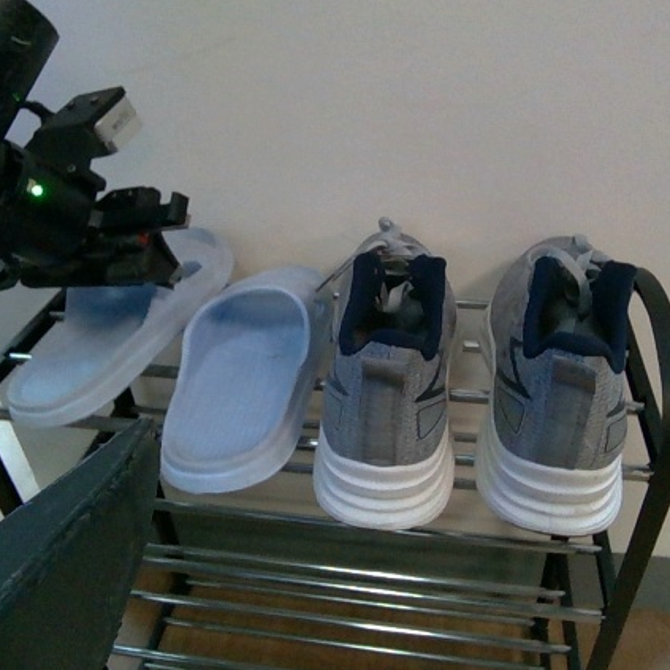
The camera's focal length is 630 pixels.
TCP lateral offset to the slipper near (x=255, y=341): 10 centimeters to the left
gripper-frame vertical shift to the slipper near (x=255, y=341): 22 centimeters down
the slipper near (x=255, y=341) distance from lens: 52 centimeters
